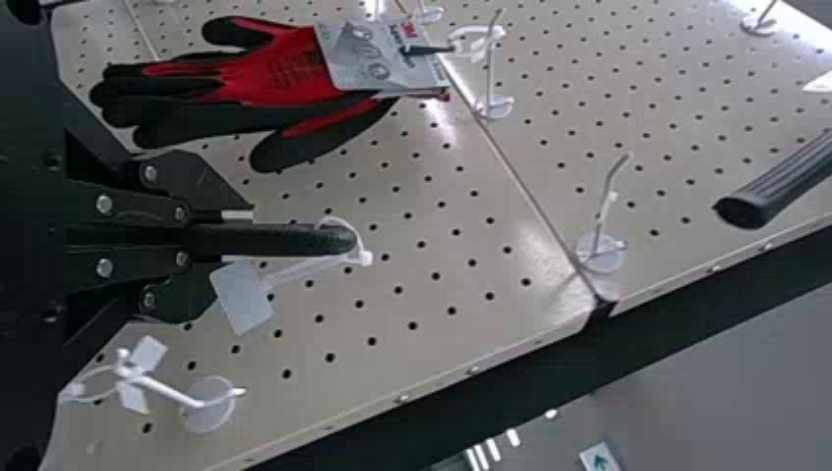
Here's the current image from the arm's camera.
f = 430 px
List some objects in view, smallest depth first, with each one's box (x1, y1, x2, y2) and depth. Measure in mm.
1. red black work glove: [90, 18, 398, 173]; 280 mm
2. white plastic hook stand: [575, 153, 632, 275]; 312 mm
3. white plastic hook stand: [740, 0, 779, 37]; 455 mm

